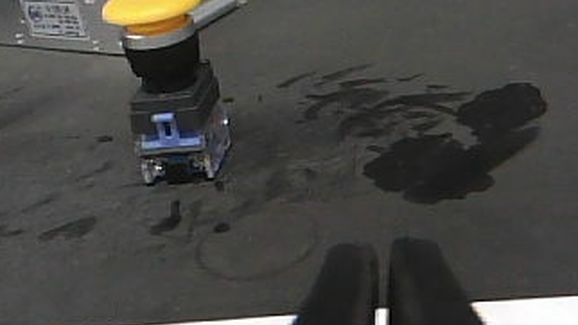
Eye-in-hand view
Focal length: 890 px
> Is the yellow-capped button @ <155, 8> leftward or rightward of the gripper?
Left.
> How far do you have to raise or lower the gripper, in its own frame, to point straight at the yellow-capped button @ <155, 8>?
Down 23 millimetres.
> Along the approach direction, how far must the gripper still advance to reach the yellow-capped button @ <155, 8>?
228 millimetres.
